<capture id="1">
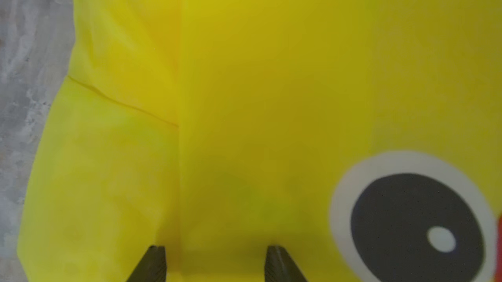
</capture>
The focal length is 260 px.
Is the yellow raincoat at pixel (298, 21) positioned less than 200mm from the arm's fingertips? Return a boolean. True
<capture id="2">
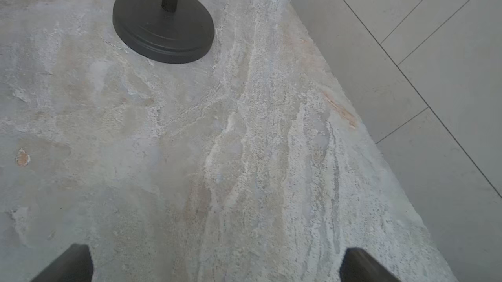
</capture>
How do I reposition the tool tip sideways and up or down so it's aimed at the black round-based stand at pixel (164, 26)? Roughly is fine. Left: 58mm and up: 31mm.
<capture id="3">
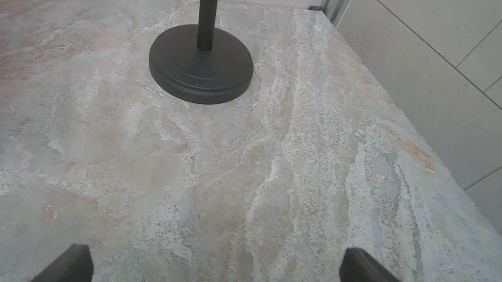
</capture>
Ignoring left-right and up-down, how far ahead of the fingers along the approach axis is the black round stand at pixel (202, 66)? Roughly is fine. 194mm.
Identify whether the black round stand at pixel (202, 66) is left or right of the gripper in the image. Left.
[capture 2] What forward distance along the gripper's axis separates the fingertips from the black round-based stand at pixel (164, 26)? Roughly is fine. 221mm.
